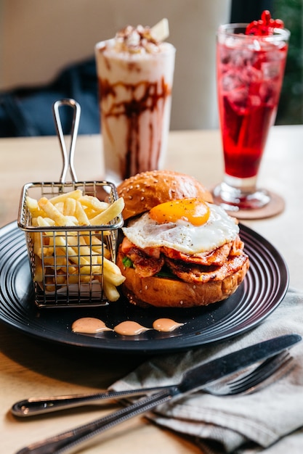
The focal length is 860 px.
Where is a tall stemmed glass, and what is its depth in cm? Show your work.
Pixel: (247, 108)
Opposite edges: (238, 209), (260, 21)
Size in the image = √((260 - 238)² + (209 - 21)²) = 189 px
Real size ≈ 20.9 cm
Depth = focal length × real size / size in the image = 860 × 20.9 / 189 = 95.1 cm
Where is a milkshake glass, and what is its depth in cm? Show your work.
Pixel: (134, 101)
Opposite edges: (130, 175), (136, 27)
Size in the image = √((136 - 130)² + (175 - 27)²) = 148 px
Real size ≈ 16.8 cm
Depth = focal length × real size / size in the image = 860 × 16.8 / 148 = 97.6 cm
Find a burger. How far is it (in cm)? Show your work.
Pixel: (176, 243)
Opposite edges: (139, 173), (211, 302)
Size in the image = √((211 - 139)² + (302 - 173)²) = 148 px
Real size ≈ 12.7 cm
Depth = focal length × real size / size in the image = 860 × 12.7 / 148 = 73.8 cm
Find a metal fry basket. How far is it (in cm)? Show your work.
Pixel: (69, 244)
Opposite edges: (65, 99), (70, 305)
Size in the image = √((70 - 65)² + (305 - 99)²) = 206 px
Real size ≈ 17.4 cm
Depth = focal length × real size / size in the image = 860 × 17.4 / 206 = 72.6 cm
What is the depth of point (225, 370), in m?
0.622
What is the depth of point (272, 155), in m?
1.150
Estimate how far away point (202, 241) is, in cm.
72.9
